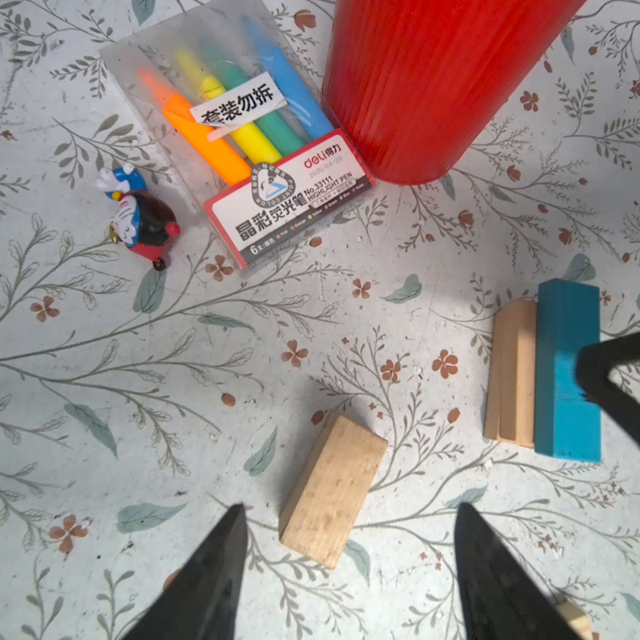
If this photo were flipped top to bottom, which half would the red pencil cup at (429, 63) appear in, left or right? right
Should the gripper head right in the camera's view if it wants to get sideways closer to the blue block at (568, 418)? yes
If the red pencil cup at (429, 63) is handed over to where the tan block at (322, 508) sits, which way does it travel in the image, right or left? left
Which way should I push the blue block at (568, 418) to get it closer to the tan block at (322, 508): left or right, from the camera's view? left
